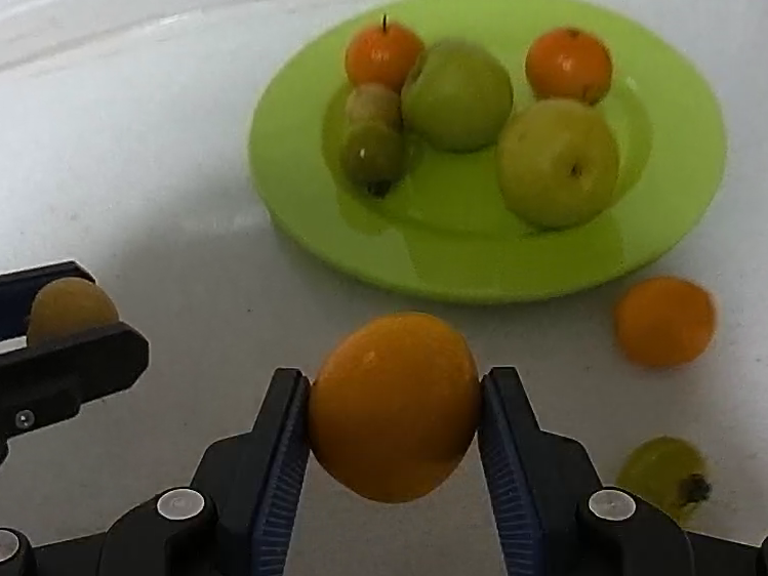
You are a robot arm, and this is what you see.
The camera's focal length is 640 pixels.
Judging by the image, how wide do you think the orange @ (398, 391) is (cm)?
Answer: About 3.0 centimeters.
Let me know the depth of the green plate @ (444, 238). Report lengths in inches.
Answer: Close to 9.7 inches.
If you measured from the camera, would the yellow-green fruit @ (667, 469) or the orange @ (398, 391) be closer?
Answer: The orange is in front.
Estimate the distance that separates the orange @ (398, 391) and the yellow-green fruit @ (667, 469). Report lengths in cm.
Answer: That's roughly 10.3 centimeters.
